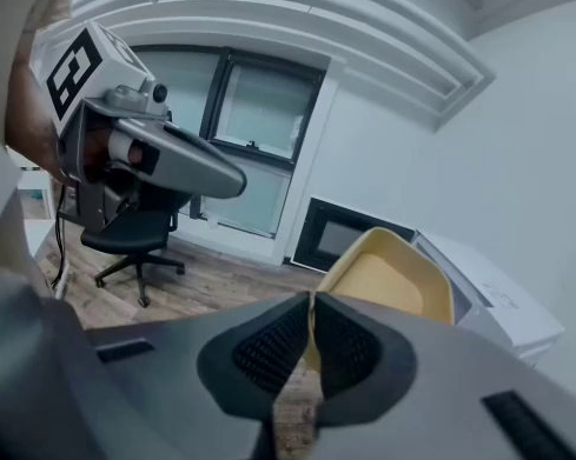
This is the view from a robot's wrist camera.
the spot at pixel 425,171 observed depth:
115 cm
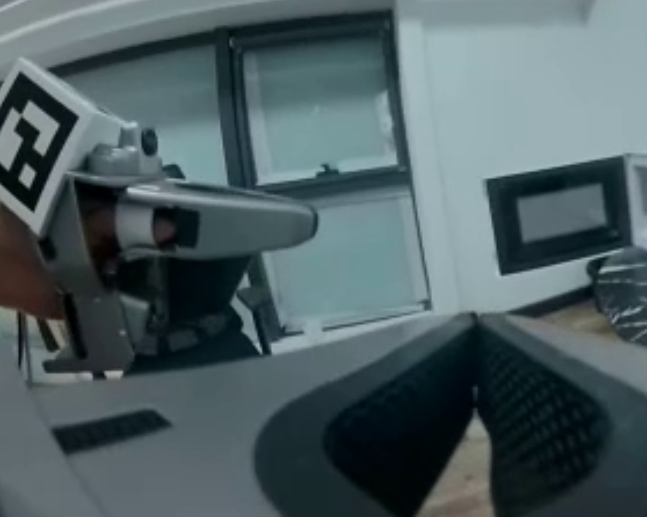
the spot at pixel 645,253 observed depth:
59 cm
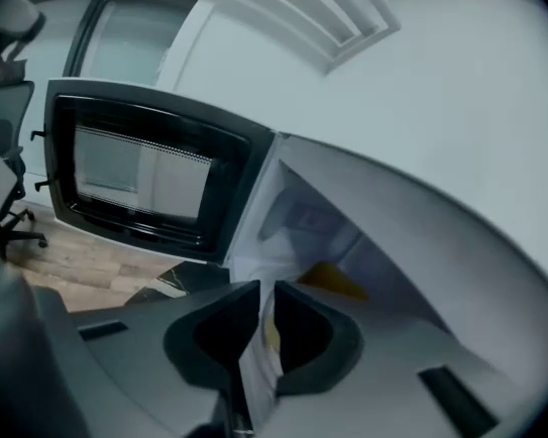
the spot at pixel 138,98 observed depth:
10 cm
